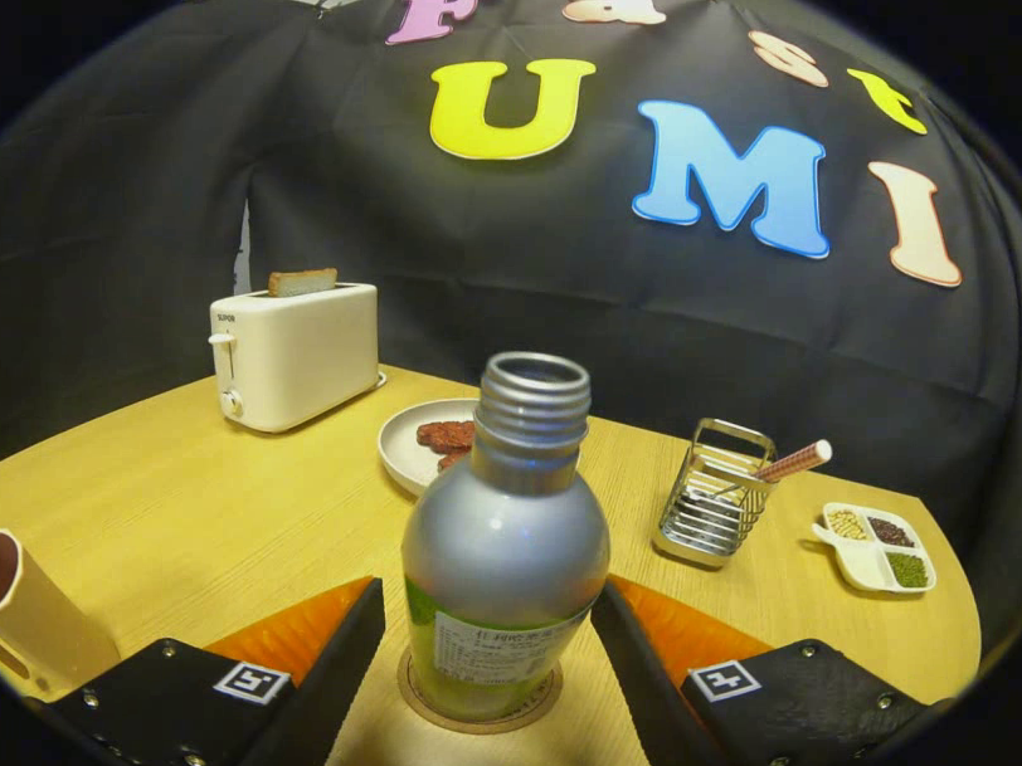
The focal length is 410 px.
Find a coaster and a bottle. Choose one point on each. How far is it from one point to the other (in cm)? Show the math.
Coaster: pixel (475, 717), depth: about 15.2 cm
Bottle: pixel (504, 546), depth: about 9.4 cm
Difference in the image plane: about 13.2 cm
Depth difference = 15.2 - 9.4 = 5.8 cm
Distance = sqrt(difference in the image plane^2 + depth difference^2) = sqrt(13.2^2 + 5.8^2) = 14.4 cm
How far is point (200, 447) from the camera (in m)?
0.399
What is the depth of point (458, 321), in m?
0.693
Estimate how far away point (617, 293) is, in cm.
56.9
